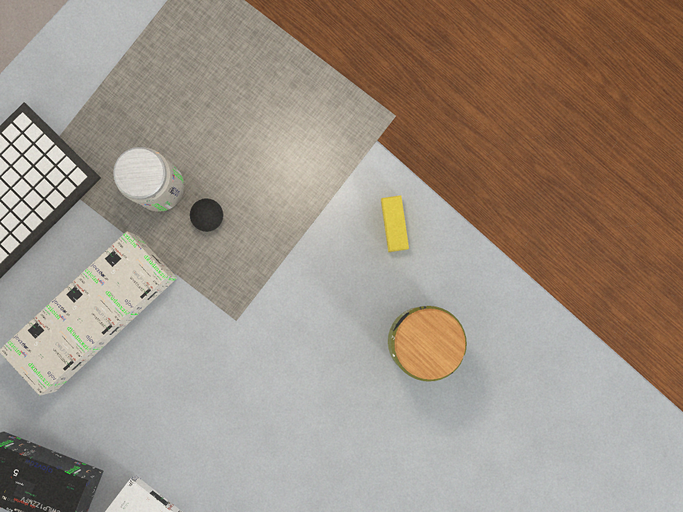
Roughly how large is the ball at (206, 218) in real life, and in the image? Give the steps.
Actual size ≈ 3.9 cm
Endpoints: (206, 198), (206, 231)
Apparent size = 231 - 198 = 33 px
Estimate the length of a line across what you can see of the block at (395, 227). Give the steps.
Actual size ≈ 6.4 cm
Endpoints: (391, 197), (398, 250)
Apparent size = sqrt((398 - 391)^2 + (250 - 197)^2) = 53 px
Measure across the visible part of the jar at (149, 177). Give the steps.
Actual size ≈ 6.1 cm
Endpoints: (136, 202), (161, 155)
Apparent size = sqrt((161 - 136)^2 + (202 - 155)^2) = 53 px
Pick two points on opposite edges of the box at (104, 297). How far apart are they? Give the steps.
Actual size ≈ 20.4 cm
Endpoints: (21, 375), (154, 252)
Apparent size = sqrt((154 - 21)^2 + (375 - 252)^2) = 181 px
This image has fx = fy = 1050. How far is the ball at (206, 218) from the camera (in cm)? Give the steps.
Depth = focal length * actual size / apparent size = 1050 * 3.9 / 33 = 124.1 cm
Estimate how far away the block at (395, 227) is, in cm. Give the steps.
Depth = focal length * actual size / apparent size = 1050 * 6.4 / 53 = 126.8 cm
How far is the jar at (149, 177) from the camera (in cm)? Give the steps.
Depth = focal length * actual size / apparent size = 1050 * 6.1 / 53 = 120.8 cm
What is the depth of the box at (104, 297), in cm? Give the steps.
Depth = focal length * actual size / apparent size = 1050 * 20.4 / 181 = 118.3 cm
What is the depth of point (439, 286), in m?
1.274
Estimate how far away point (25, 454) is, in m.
1.195
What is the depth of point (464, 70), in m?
2.112
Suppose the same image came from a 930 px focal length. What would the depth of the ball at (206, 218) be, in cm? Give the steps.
Depth = focal length * actual size / apparent size = 930 * 3.9 / 33 = 109.9 cm
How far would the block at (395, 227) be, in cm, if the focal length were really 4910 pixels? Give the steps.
Depth = focal length * actual size / apparent size = 4910 * 6.4 / 53 = 592.9 cm
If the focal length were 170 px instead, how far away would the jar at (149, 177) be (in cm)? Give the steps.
Depth = focal length * actual size / apparent size = 170 * 6.1 / 53 = 19.6 cm
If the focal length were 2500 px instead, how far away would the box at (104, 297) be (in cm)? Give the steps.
Depth = focal length * actual size / apparent size = 2500 * 20.4 / 181 = 281.8 cm
